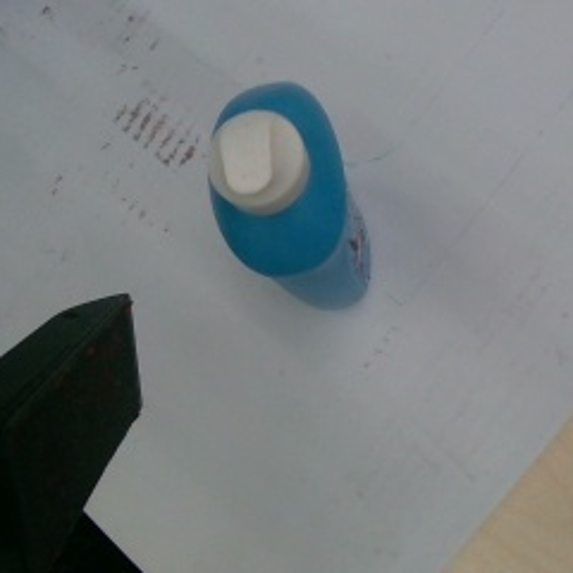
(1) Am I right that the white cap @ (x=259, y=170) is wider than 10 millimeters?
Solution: Yep.
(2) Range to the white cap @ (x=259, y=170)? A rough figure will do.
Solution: 16 centimeters.
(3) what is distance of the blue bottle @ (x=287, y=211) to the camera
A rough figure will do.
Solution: 18 centimeters.
